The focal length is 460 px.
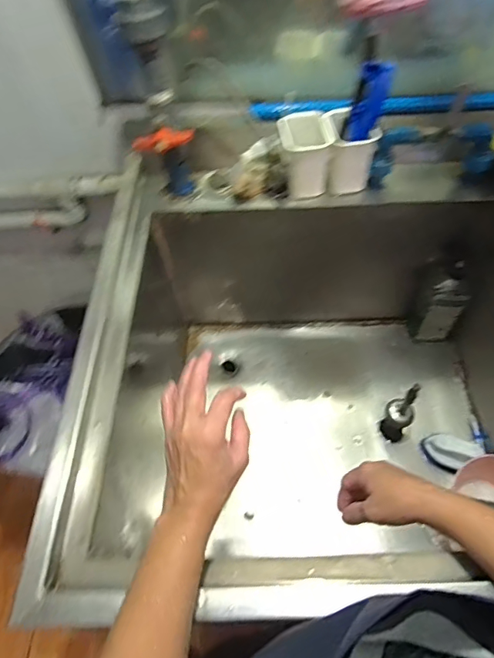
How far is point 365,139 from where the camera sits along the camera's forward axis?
2.275ft

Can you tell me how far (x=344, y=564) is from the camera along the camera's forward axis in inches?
19.40

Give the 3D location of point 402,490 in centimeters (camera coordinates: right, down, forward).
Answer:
(17.0, 17.2, 50.7)

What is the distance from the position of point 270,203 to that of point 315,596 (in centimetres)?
56.6

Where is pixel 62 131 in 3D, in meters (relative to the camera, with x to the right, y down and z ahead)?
(-0.353, -0.382, 0.853)

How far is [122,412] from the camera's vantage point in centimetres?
95.4

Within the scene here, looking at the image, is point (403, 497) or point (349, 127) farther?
point (349, 127)

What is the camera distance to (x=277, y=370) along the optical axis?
1.090 meters

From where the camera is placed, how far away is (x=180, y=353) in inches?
44.26

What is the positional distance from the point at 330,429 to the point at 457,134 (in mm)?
609

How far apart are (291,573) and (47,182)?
876 millimetres

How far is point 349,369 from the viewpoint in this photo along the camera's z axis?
1.089 m

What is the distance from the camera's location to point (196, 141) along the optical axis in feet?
2.624

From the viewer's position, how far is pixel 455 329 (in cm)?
101.6

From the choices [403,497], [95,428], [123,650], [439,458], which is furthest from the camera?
[439,458]

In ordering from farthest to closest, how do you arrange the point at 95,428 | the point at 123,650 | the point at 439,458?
the point at 439,458, the point at 95,428, the point at 123,650

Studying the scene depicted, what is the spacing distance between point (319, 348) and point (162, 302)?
1.293 ft

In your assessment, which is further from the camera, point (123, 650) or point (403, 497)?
point (403, 497)

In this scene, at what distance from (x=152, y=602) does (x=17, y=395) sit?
2.180 feet

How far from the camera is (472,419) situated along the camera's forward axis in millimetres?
976

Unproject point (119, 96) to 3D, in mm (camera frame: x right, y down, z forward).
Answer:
(-230, -423, 794)

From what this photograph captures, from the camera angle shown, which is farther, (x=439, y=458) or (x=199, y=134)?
(x=439, y=458)

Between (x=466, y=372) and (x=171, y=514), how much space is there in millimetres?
834
